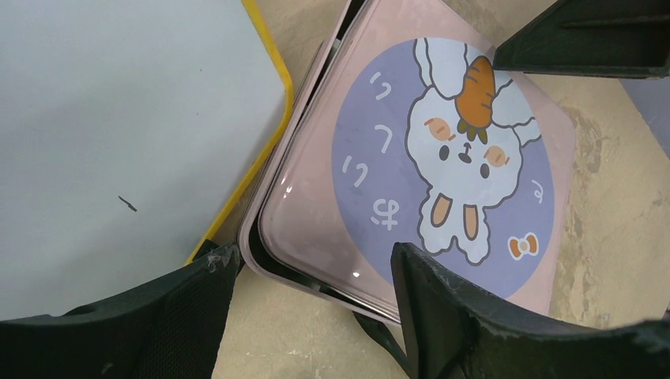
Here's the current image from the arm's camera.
Along the viewing direction, how far away is the spot at pixel (193,191)?

16.3 centimetres

I'd like the distance from the camera to the spot at pixel (629,313).

33.1 centimetres

How far does the camera sit from the spot at pixel (305,166)?

16.0 centimetres

Find the depth of the spot at pixel (137,224).

14.3 centimetres

Distance, the spot at pixel (137,224) to the spot at pixel (305,166)?

7.6 centimetres

Give me the depth of the spot at pixel (570,159).

24.2 centimetres

